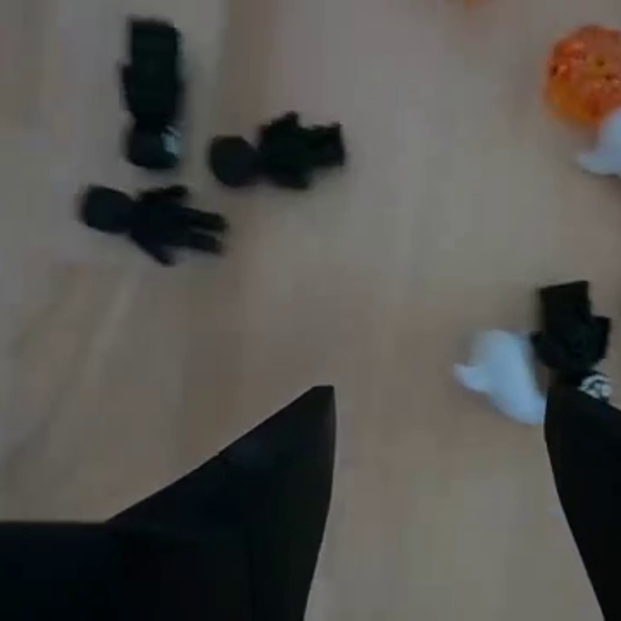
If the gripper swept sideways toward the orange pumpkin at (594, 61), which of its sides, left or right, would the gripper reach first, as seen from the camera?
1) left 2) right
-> 1)
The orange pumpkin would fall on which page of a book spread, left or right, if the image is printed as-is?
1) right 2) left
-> 1)
